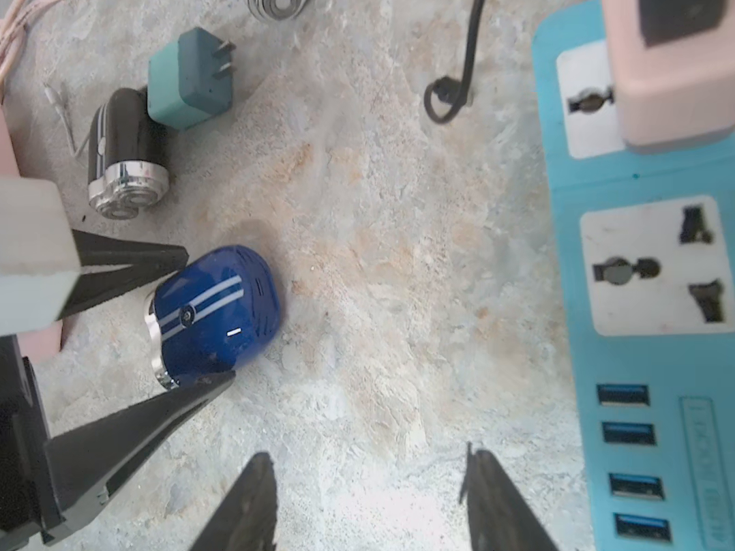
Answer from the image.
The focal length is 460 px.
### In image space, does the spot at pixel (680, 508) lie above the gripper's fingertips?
No.

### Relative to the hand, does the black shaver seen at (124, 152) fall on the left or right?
My answer: left.

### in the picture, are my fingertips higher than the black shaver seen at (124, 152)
No.

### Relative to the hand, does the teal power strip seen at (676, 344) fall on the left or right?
My answer: right.

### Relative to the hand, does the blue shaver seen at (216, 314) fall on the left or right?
My answer: left.

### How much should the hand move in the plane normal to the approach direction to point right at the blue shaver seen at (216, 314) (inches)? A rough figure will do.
Aligning the claw with the blue shaver seen at (216, 314) in the gripper's own frame takes 3 inches left and 2 inches down.

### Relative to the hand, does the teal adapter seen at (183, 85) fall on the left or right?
My answer: left.

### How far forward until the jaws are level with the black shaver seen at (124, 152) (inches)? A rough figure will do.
The black shaver seen at (124, 152) is 7 inches ahead.

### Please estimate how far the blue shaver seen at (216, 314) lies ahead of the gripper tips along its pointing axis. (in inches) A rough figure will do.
About 4 inches.

